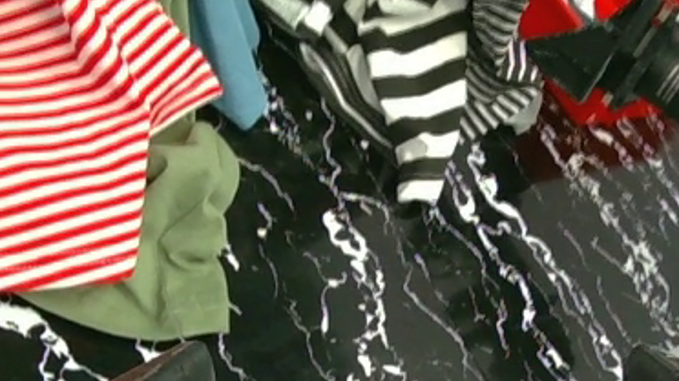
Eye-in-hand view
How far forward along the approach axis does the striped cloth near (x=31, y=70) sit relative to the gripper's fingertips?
The along-axis distance from the fingertips to the striped cloth near (x=31, y=70) works out to 8.4in.

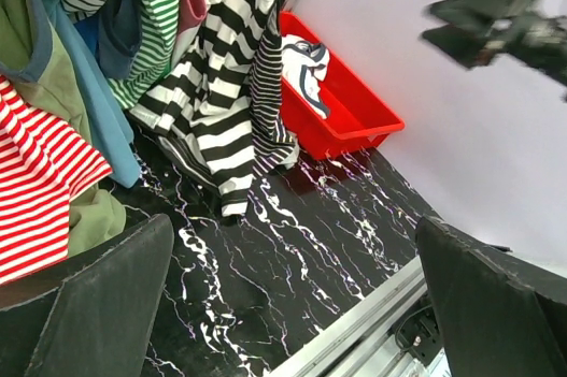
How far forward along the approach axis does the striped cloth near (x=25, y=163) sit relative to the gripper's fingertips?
The along-axis distance from the fingertips to the striped cloth near (x=25, y=163) works out to 6.3in.

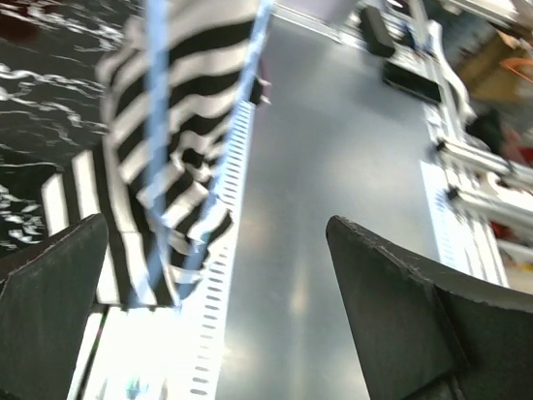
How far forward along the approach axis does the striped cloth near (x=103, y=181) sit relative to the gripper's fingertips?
The along-axis distance from the fingertips to the striped cloth near (x=103, y=181) works out to 8.4in.

